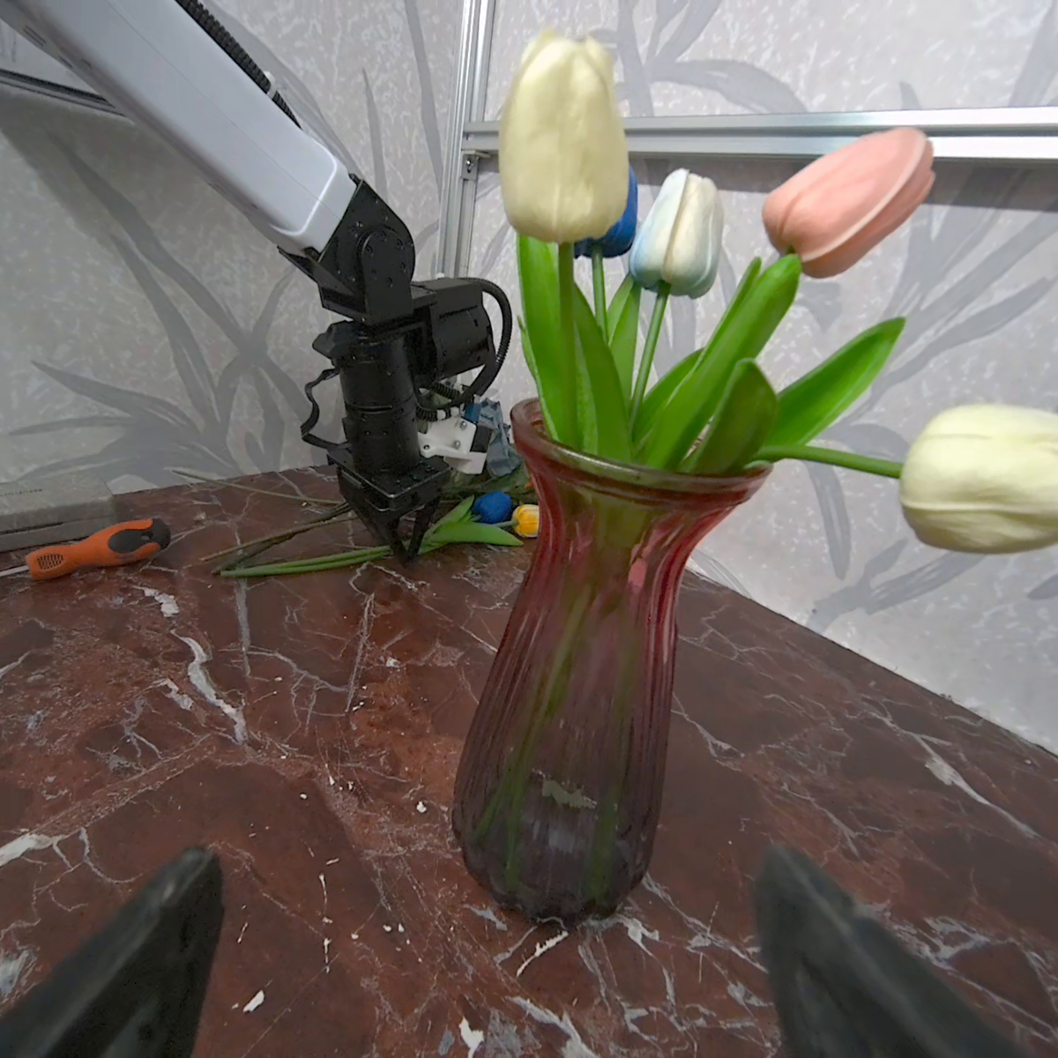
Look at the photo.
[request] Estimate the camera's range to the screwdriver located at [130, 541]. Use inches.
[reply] 19.5 inches, roughly.
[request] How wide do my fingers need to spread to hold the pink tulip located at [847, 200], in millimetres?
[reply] The pink tulip located at [847, 200]: about 31 millimetres.
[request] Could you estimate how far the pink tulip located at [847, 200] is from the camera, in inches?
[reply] Somewhere near 7.2 inches.
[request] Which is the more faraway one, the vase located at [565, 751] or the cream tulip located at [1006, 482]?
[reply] I think the vase.
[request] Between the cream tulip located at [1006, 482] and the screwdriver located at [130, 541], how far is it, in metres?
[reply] That's roughly 0.549 metres.
